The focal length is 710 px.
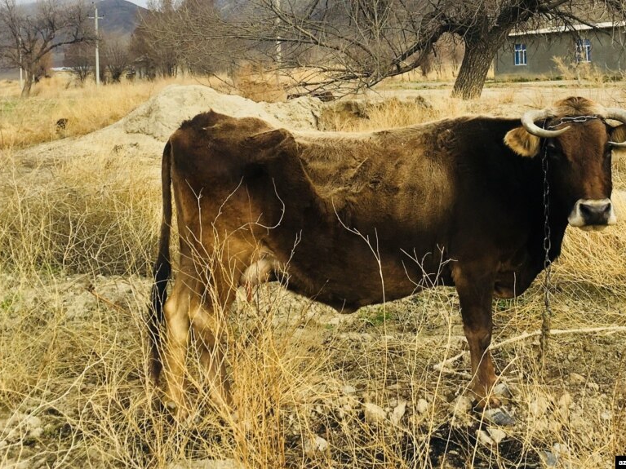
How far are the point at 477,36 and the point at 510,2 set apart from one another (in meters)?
1.92

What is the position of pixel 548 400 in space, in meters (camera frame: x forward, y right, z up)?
(3.81, 1.25, -0.88)

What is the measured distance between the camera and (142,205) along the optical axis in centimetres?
716

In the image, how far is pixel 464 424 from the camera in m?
3.96

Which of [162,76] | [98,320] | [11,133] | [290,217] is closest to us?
[290,217]

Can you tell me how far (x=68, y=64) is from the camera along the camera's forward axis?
70.4 meters

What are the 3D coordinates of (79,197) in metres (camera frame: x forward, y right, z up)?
(7.13, -2.36, 0.37)

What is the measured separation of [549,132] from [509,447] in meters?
1.68

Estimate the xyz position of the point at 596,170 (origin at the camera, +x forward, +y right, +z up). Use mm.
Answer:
(3879, 1524, 343)

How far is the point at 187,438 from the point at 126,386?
698mm

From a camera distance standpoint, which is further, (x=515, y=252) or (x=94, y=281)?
(x=94, y=281)

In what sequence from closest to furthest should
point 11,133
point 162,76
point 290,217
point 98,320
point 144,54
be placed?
1. point 290,217
2. point 98,320
3. point 11,133
4. point 162,76
5. point 144,54

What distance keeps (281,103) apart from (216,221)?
11304mm

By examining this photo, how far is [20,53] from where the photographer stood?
52618 mm

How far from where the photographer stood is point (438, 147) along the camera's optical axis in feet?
14.1

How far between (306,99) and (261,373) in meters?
12.3

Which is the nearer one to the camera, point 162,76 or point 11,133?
point 11,133

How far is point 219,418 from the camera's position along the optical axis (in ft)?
12.1

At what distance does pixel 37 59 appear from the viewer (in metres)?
52.2

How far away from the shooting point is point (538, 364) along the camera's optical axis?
4399mm

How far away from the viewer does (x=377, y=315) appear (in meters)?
5.58

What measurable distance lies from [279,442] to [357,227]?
1.41m

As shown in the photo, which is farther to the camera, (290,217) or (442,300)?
(442,300)
